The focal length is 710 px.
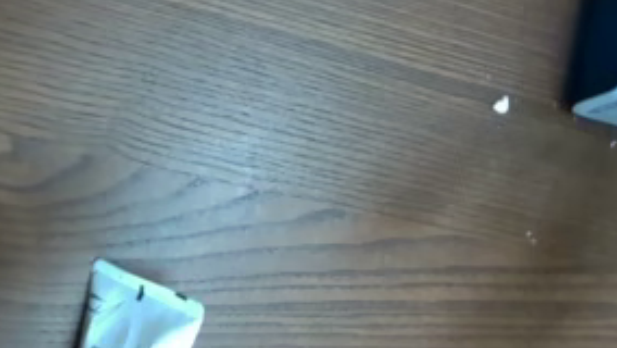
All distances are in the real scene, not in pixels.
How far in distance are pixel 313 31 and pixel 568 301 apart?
0.242 m

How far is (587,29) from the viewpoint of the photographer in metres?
0.464

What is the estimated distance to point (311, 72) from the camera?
40.5 cm

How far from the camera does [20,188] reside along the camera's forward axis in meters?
0.349

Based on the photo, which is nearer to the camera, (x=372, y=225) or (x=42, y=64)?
(x=42, y=64)

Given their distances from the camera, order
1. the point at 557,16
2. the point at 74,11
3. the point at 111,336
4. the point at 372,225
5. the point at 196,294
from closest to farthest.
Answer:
the point at 111,336
the point at 74,11
the point at 196,294
the point at 372,225
the point at 557,16

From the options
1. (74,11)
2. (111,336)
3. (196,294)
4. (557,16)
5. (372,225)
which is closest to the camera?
(111,336)

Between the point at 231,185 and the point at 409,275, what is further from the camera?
the point at 409,275

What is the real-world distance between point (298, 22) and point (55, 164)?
6.12 inches

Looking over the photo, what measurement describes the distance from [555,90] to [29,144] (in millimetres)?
323

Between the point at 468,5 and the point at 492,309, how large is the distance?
0.189 m

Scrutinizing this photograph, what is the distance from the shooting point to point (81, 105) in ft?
1.178

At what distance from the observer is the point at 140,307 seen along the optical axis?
33.3 centimetres

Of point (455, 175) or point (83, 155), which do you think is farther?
point (455, 175)

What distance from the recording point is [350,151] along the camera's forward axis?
41.5 centimetres

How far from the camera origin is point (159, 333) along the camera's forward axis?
12.75 inches

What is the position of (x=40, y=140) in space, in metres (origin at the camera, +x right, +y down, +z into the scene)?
(-0.138, -0.017, 0.352)

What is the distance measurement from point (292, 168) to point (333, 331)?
9.8cm

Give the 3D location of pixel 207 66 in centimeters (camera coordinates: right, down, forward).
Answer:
(-5.6, -5.9, 38.3)

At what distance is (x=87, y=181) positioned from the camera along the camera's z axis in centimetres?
36.1

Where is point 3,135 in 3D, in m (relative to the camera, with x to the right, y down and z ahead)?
(-0.155, -0.019, 0.345)

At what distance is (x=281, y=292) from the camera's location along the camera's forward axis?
40.0 cm

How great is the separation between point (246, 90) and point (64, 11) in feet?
0.344
